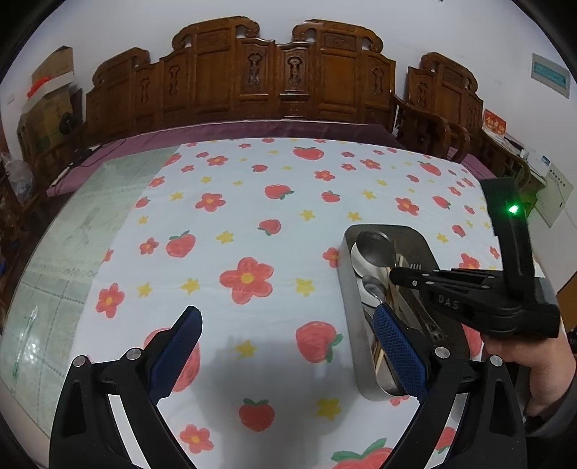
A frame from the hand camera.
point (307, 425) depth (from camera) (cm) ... 16.5
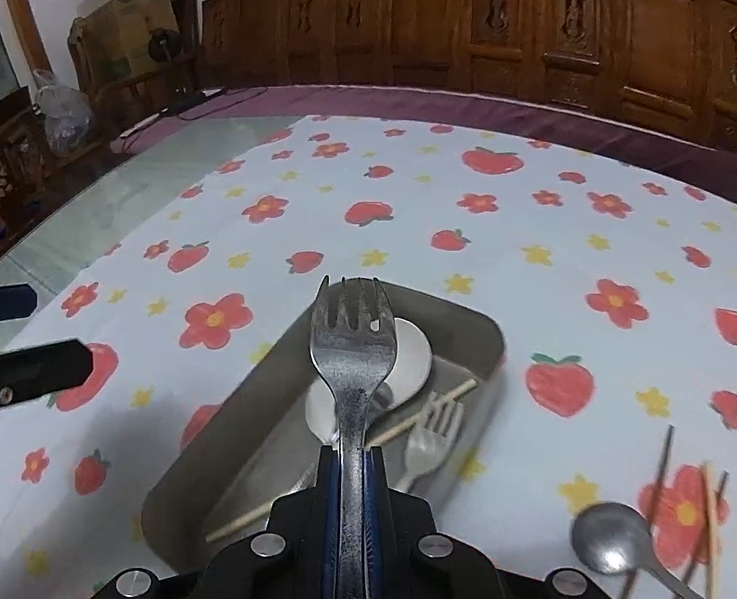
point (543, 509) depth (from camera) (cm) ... 20.6
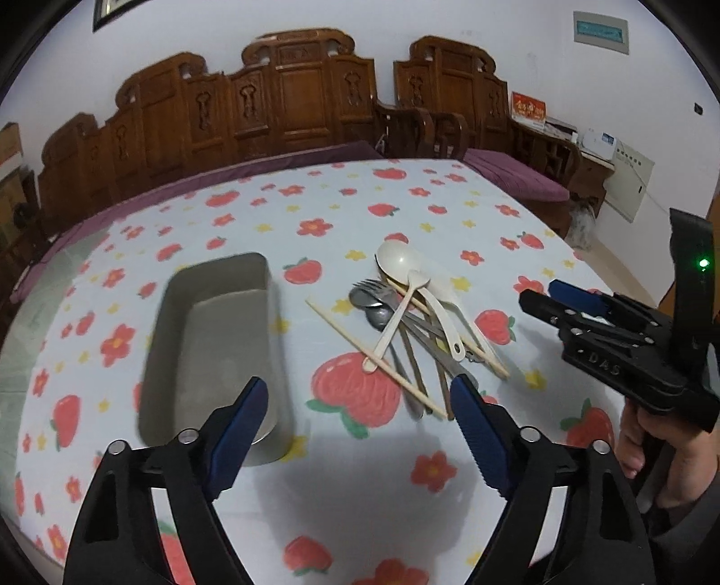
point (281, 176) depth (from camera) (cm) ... 58.8
